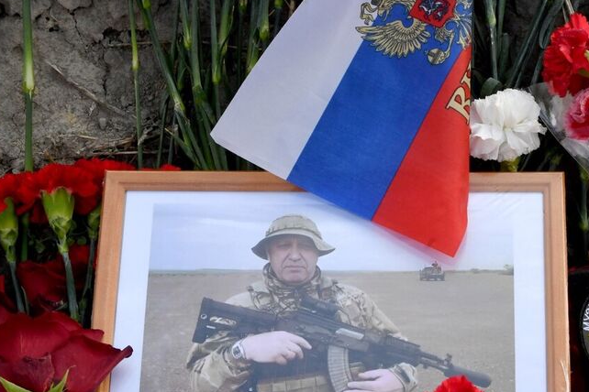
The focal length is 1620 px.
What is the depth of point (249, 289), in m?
1.152
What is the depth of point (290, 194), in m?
1.178
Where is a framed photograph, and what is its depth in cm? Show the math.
Pixel: (316, 321)
Opposite edges: (94, 324), (566, 309)
Apparent span = sqrt((566 - 94)^2 + (324 - 309)^2) = 472 px
Actual span ≈ 33.5 cm
Distance = focal length * actual span / apparent span = 1620 * 33.5 / 472 = 115.0 cm
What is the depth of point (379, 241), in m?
1.169
